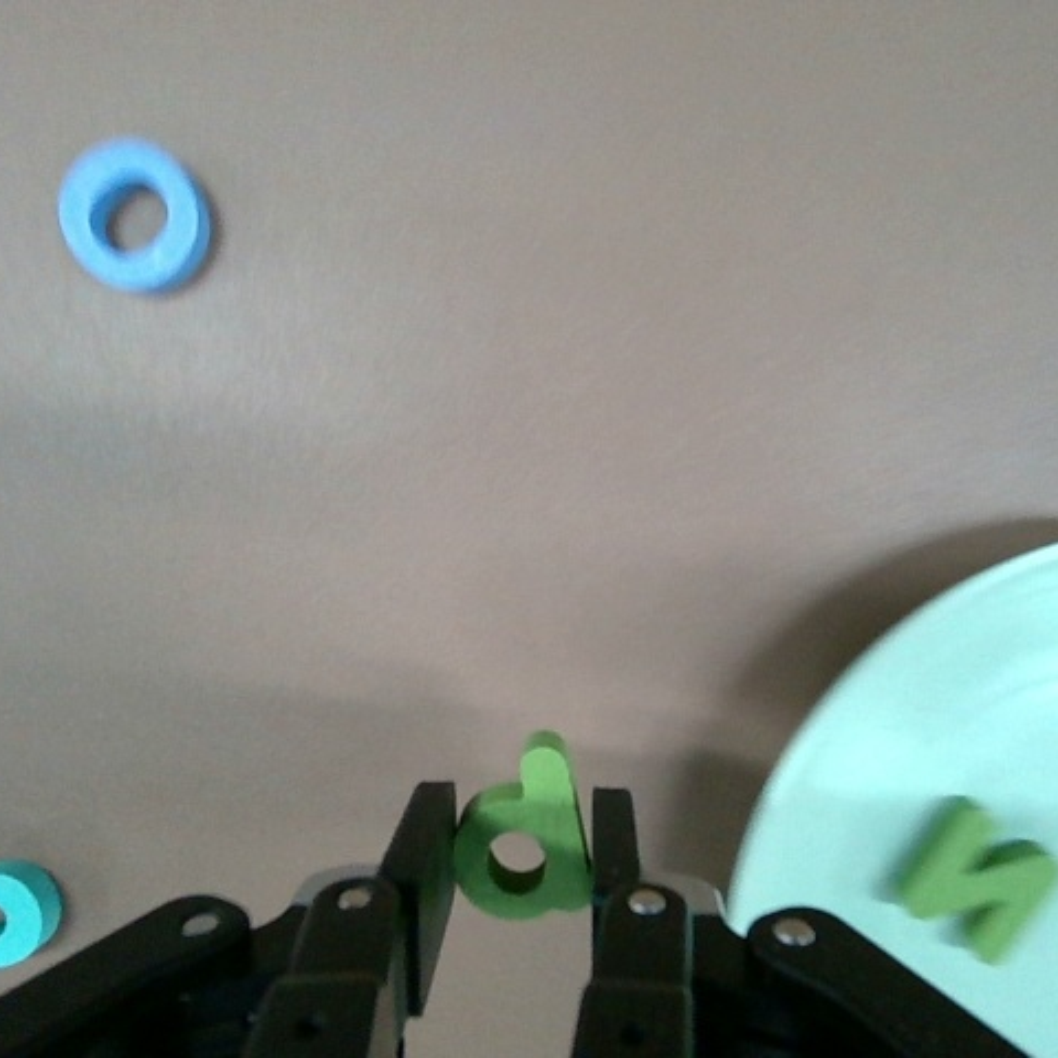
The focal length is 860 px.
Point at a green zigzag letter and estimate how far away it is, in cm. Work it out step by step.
Position in the image: (977, 880)
Edges: (922, 845), (1032, 915)
Apparent size = sqrt((1032 - 922)**2 + (915 - 845)**2) = 130 px
Actual size ~ 3.0 cm
Distance = focal length * actual size / apparent size = 860 * 3.0 / 130 = 19.8 cm
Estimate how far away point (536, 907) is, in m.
0.15
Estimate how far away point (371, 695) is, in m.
0.21
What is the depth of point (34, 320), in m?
0.21
